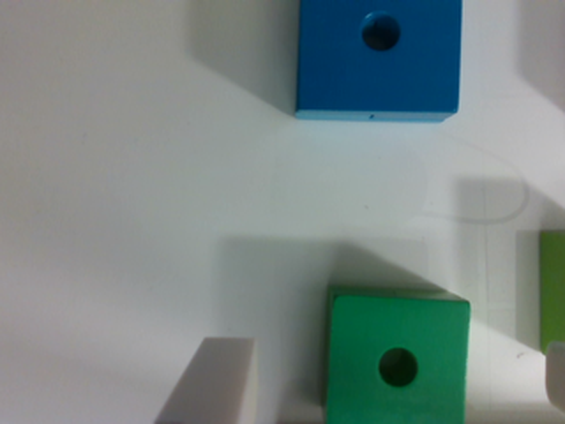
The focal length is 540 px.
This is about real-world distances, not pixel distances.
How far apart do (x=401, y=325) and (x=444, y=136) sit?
95mm

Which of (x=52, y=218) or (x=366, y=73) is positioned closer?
(x=366, y=73)

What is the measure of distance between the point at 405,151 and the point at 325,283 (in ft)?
0.249

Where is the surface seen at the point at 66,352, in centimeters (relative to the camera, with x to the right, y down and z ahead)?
(-10.6, 6.9, 26.6)

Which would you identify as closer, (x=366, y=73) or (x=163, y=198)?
(x=366, y=73)

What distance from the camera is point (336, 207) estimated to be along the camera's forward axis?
266mm

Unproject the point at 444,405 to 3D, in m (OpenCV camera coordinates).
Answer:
(0.069, 0.084, 0.235)

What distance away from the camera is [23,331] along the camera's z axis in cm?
26.6

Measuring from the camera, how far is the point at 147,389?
0.266 meters

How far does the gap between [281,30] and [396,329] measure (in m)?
0.151

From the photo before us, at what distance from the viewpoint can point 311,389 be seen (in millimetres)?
266

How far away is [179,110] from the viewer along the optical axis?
0.872ft

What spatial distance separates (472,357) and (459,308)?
4.7cm

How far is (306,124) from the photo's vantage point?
0.266 meters

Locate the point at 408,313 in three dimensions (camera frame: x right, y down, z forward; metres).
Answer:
(0.054, 0.044, 0.235)

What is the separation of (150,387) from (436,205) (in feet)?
0.544

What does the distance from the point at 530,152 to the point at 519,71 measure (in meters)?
0.040

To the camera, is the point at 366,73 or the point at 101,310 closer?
the point at 366,73

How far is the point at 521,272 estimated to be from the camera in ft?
0.874

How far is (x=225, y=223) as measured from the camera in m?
0.266

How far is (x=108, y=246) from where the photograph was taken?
10.47 inches
